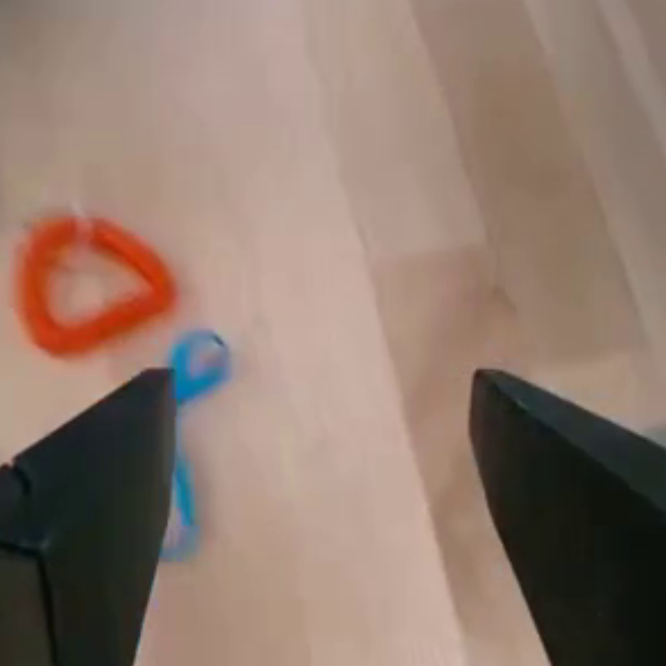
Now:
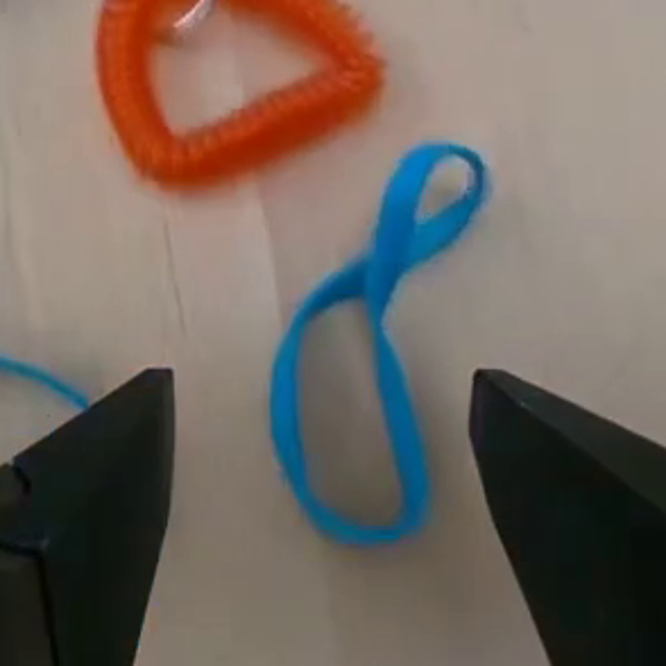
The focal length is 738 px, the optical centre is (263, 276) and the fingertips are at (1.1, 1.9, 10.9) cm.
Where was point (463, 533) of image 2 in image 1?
[220, 561]
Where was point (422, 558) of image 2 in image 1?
[197, 576]
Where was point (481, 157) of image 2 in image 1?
[224, 340]
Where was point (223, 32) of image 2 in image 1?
[90, 266]
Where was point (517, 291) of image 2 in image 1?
[247, 417]
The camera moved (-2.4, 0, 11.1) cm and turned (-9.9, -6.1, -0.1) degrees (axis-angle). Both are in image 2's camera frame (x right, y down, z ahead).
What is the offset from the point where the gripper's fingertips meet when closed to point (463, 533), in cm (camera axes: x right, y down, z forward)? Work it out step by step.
Match in image 1: (220, 561)
Lens distortion: small
With the camera's turn undone = (220, 561) rotated by (9.9, 6.1, 0.1) degrees = (299, 422)
Parallax in x = 299 - 463 = -164 px
Pixels from centre = 299 - 263 = 36 px
Depth = (focal length * move right - pixels from centre * move ahead) / parallax = (738 * (-2.4) - 36 * 11.1) / (-164) = (-1771.2 - 399.6) / (-164) = -2170.8 / (-164) = 13.2 cm
Right of the camera = (x - centre x) * depth / focal length = (463 - 263) * 13.2 / 738 = 3.6 cm
Down from the camera = (y - centre y) * depth / focal length = (533 - 276) * 13.2 / 738 = 4.6 cm
From the fingertips = (right, down, depth) - fingertips = (3.6, 4.6, 13.2) - (1.1, 1.9, 10.9) = (2.5, 2.7, 2.3) cm
Between the fingers? no
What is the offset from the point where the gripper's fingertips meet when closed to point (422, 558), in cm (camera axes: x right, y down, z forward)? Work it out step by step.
Match in image 1: (197, 576)
Lens distortion: small
With the camera's turn undone = (197, 576) rotated by (9.9, 6.1, 0.1) degrees = (277, 435)
Parallax in x = 277 - 422 = -145 px
Pixels from centre = 277 - 263 = 14 px
Depth = (focal length * move right - pixels from centre * move ahead) / parallax = (738 * (-2.4) - 14 * 11.1) / (-145) = (-1771.2 - 155.4) / (-145) = -1926.6 / (-145) = 13.3 cm
Right of the camera = (x - centre x) * depth / focal length = (422 - 263) * 13.3 / 738 = 2.9 cm
Down from the camera = (y - centre y) * depth / focal length = (558 - 276) * 13.3 / 738 = 5.1 cm
From the fingertips = (right, down, depth) - fingertips = (2.9, 5.1, 13.3) - (1.1, 1.9, 10.9) = (1.8, 3.2, 2.4) cm
Between the fingers? no
